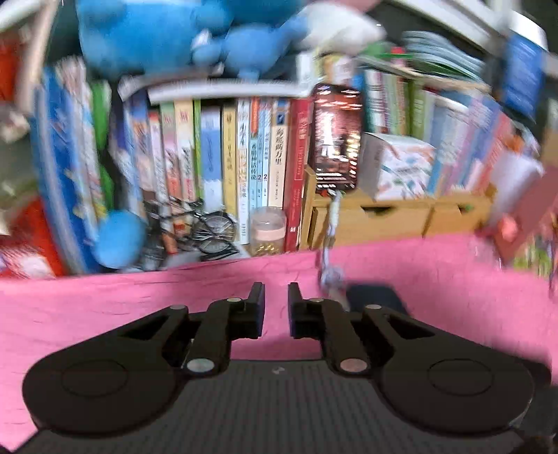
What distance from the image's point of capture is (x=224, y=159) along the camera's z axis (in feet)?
1.120

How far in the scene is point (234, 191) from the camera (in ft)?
1.207

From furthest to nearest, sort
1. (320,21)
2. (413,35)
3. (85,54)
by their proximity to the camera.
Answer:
(413,35) → (320,21) → (85,54)

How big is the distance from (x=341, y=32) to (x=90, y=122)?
0.358 m

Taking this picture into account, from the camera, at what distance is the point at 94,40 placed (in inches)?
7.14

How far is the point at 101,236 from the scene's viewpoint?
26.6 centimetres

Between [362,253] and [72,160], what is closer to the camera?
[72,160]

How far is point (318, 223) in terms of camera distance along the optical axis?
0.371 metres

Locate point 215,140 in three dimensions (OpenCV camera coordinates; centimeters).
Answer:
(-8.2, -11.3, 32.3)

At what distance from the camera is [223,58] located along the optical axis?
0.268m

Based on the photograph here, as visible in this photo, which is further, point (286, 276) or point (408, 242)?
point (408, 242)

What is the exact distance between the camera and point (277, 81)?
285 mm

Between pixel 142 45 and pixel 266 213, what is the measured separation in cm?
28.1

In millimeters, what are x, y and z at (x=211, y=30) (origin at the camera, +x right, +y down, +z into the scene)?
(-81, -238, 243)

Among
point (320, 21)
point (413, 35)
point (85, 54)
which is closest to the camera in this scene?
point (85, 54)

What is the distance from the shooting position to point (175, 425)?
0.038m

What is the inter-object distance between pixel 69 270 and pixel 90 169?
0.515 feet

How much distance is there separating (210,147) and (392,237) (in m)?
0.329

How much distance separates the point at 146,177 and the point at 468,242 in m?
0.595

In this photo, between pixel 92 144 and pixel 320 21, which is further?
pixel 320 21

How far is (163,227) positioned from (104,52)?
0.248m

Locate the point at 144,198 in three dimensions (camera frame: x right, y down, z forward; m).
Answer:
(-0.175, -0.036, 0.311)

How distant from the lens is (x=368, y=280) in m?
0.345
